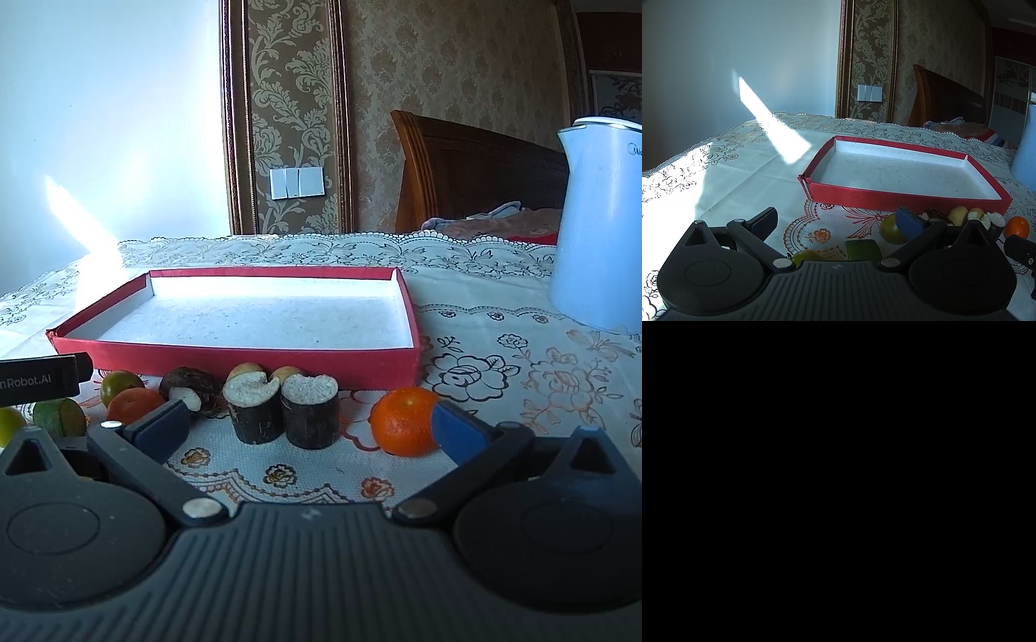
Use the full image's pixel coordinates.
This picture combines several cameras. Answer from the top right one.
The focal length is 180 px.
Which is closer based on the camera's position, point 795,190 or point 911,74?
point 795,190

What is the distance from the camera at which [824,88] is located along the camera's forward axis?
0.882m

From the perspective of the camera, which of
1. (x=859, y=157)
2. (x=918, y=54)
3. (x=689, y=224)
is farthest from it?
(x=918, y=54)

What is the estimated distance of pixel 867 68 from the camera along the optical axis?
0.891 meters

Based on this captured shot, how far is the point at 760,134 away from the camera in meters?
0.477

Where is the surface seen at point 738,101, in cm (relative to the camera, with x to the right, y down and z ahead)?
(-45.5, -29.0, 73.1)

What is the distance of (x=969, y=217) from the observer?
0.165 meters

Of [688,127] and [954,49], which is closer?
[688,127]

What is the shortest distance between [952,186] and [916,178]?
0.073 m

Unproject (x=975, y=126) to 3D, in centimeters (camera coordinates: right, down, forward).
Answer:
(127.5, -34.7, 131.9)

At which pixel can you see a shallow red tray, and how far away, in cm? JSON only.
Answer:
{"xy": [900, 197], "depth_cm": 20.2}

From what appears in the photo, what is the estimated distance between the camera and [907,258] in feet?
0.208

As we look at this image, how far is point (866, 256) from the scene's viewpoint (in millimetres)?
132

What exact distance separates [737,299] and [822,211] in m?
0.182

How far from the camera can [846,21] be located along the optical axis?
2.340 ft

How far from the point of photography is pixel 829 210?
221mm

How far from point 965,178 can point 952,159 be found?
2.43 inches

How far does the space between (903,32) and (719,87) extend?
1.150m
